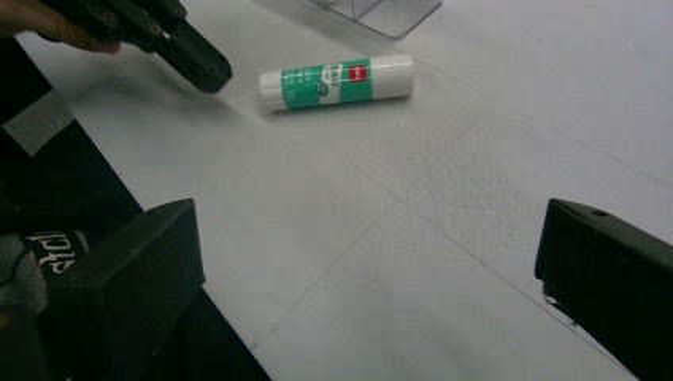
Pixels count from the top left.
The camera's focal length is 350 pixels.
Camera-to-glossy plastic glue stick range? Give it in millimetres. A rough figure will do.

209 mm

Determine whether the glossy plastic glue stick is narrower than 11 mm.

Nope

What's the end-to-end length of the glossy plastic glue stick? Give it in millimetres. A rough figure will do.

95 mm

